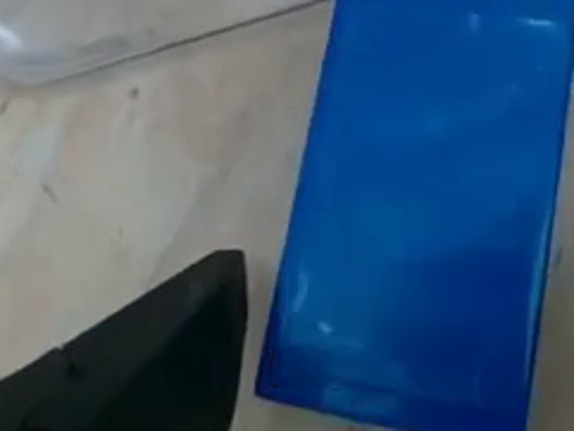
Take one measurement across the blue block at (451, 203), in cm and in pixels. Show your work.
Real size ≈ 3.4 cm
Edge pixels: (301, 176), (554, 223)
Size in the image = √((554 - 301)² + (223 - 176)²) = 257 px
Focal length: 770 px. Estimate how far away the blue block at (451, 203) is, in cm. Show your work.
Depth = focal length · real size / size in the image = 770 · 3.4 / 257 = 10.2 cm
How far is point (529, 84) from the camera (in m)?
0.106
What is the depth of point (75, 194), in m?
0.125
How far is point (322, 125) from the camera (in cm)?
10.8
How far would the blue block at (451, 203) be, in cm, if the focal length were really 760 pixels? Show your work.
Depth = focal length · real size / size in the image = 760 · 3.4 / 257 = 10.1 cm
